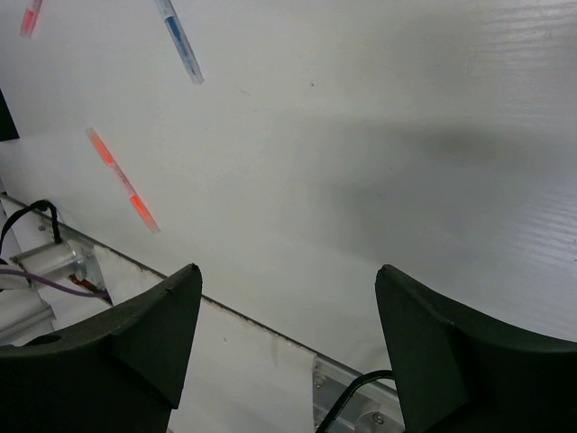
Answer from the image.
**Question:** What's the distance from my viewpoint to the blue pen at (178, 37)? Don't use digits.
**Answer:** two hundred eighty-eight millimetres

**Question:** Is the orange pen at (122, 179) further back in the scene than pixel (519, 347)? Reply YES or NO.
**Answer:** YES

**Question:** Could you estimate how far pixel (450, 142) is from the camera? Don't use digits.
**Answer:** one hundred ninety-seven millimetres

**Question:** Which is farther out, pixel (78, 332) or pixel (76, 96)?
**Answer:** pixel (76, 96)

